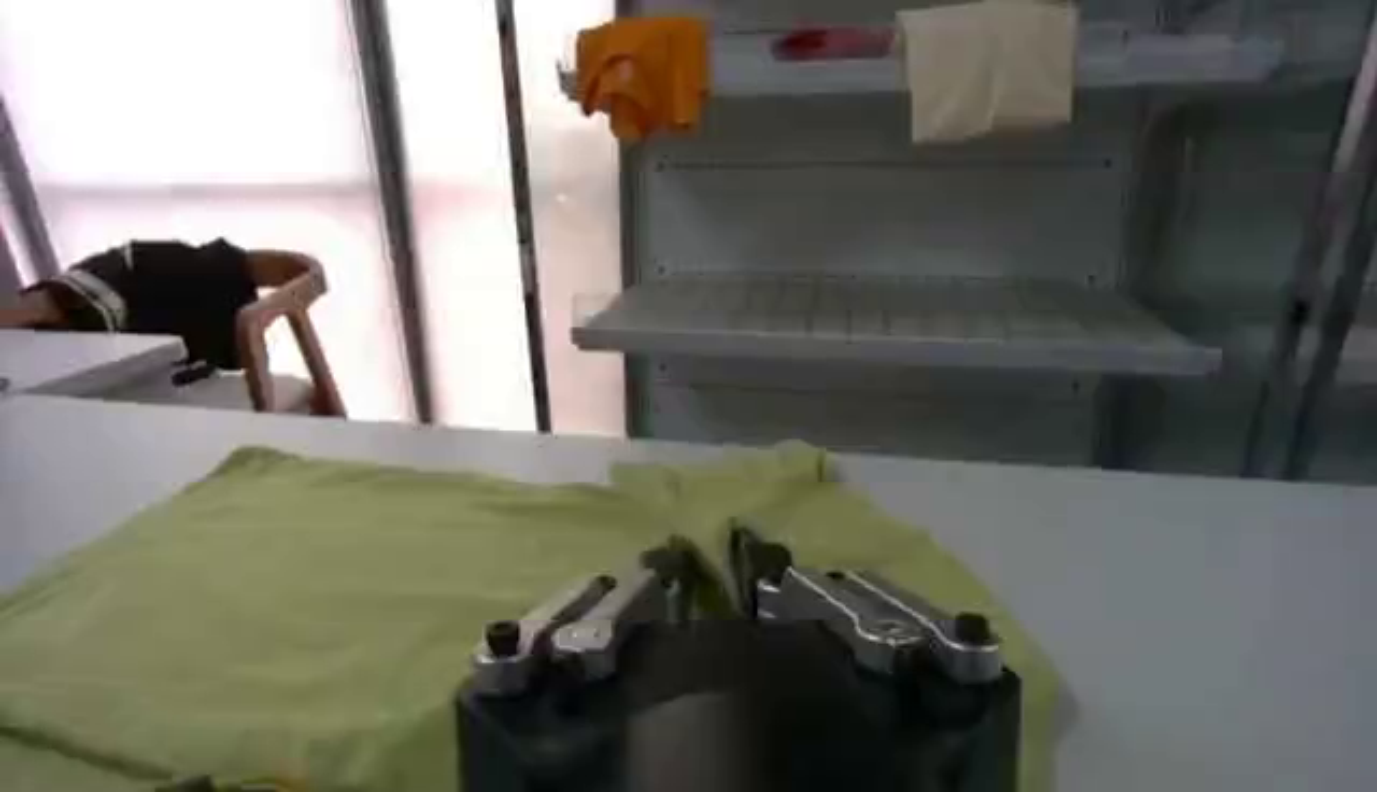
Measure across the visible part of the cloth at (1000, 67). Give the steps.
Physical span ≈ 19.4 cm
Opposite edges: (907, 79), (1073, 58)
Span in the image = √((1073 - 907)² + (79 - 58)²) = 167 px
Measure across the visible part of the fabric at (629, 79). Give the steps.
Physical span ≈ 18.1 cm
Opposite edges: (577, 79), (706, 79)
Span in the image = 706 - 577 = 129 px
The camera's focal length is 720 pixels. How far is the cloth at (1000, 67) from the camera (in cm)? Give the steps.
Depth = focal length × physical span / span in the image = 720 × 19.4 / 167 = 83.6 cm
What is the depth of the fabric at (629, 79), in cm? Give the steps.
Depth = focal length × physical span / span in the image = 720 × 18.1 / 129 = 101.0 cm
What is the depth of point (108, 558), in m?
0.402
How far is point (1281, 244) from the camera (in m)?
1.147
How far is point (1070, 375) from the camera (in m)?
1.272
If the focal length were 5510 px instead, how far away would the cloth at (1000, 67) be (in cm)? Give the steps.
Depth = focal length × physical span / span in the image = 5510 × 19.4 / 167 = 640.1 cm
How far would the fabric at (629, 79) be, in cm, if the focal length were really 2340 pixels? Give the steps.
Depth = focal length × physical span / span in the image = 2340 × 18.1 / 129 = 328.3 cm
